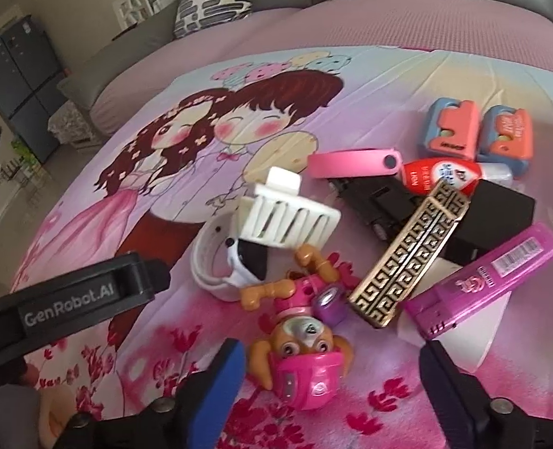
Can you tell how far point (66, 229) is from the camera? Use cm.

32.8

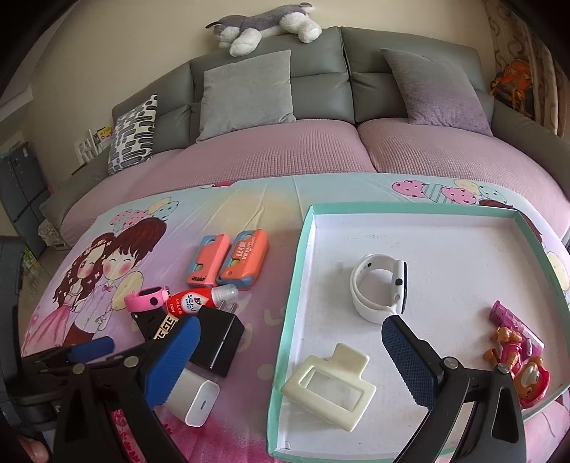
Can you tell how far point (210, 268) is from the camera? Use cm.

21.7

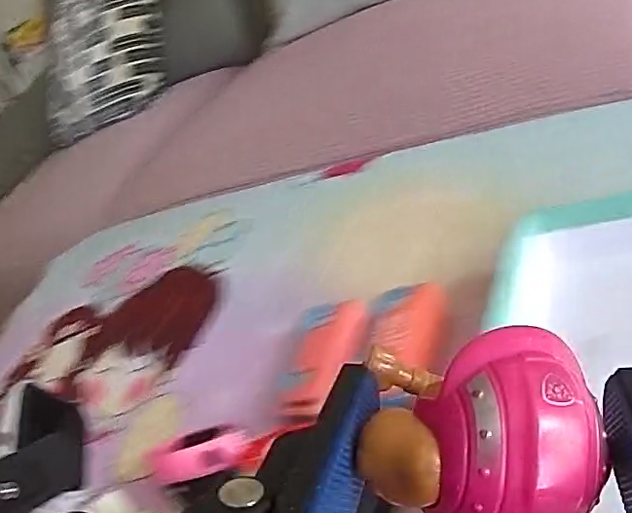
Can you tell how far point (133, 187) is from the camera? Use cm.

80.2

